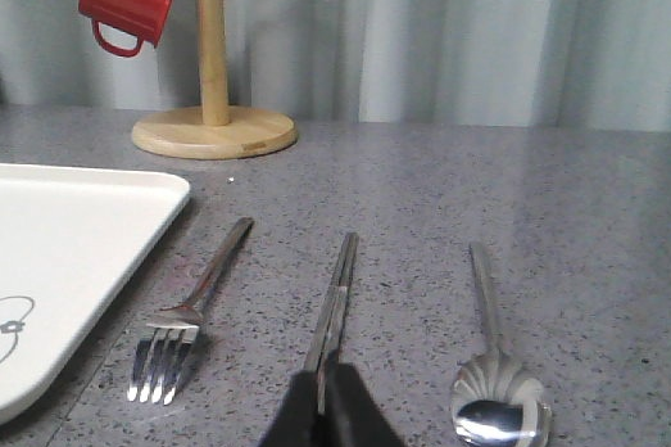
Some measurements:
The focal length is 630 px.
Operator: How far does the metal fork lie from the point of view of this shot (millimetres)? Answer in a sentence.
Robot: The metal fork sits about 264 millimeters away.
